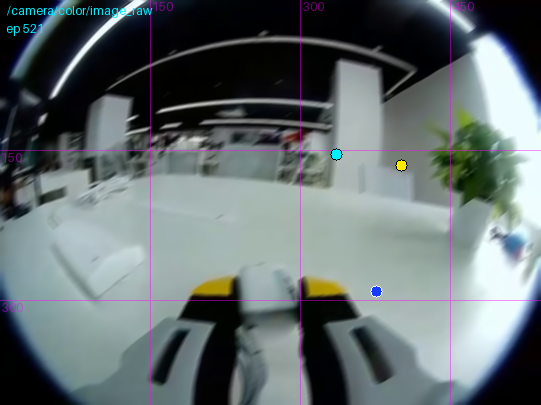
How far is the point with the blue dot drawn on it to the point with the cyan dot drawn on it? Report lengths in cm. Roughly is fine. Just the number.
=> 253
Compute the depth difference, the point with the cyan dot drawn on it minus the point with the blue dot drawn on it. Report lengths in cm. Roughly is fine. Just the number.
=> 225
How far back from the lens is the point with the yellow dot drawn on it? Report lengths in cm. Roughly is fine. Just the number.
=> 210
